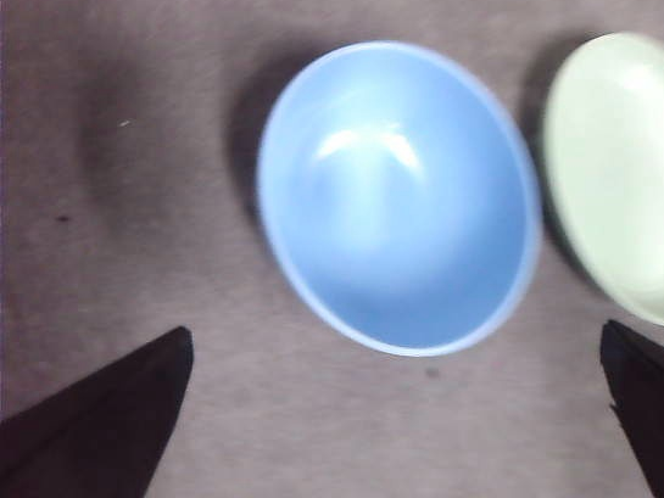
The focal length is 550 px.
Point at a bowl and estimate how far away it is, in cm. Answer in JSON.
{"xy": [399, 196], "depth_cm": 29.1}
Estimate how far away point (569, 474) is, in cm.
31.6
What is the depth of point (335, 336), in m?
0.267
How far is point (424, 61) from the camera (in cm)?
26.2
